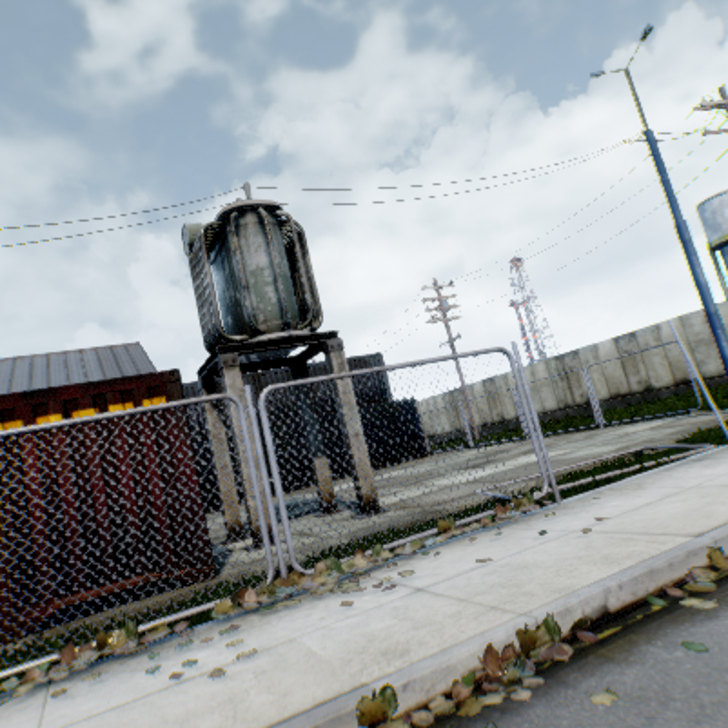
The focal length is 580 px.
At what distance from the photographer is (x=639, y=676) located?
321 cm

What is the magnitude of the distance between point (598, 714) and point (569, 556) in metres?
2.26

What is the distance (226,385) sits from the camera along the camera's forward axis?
34.5 feet

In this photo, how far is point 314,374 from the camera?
30.3 meters

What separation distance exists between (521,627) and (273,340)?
8.16 meters

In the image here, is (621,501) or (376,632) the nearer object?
(376,632)

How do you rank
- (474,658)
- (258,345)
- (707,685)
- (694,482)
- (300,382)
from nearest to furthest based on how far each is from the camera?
(707,685) → (474,658) → (300,382) → (694,482) → (258,345)

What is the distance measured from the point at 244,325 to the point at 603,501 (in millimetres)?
7339

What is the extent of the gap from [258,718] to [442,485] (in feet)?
34.8

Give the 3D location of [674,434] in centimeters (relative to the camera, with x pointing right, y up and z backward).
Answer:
(675, -152, -1283)

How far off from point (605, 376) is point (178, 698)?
95.8 ft

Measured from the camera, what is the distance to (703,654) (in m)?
3.29

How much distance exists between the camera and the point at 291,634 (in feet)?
15.5

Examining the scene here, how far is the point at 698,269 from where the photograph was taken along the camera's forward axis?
1507 cm

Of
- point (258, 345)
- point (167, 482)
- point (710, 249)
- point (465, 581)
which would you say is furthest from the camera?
point (710, 249)

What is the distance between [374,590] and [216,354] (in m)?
6.73

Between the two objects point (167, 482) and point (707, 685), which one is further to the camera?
point (167, 482)

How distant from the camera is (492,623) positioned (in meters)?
3.92

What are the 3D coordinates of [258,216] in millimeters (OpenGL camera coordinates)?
(-2141, 2984, -11573)

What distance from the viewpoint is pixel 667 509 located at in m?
6.01

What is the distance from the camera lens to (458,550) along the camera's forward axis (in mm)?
6337

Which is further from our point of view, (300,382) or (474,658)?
(300,382)

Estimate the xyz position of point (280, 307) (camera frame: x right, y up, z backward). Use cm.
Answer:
(-166, 112, -1135)
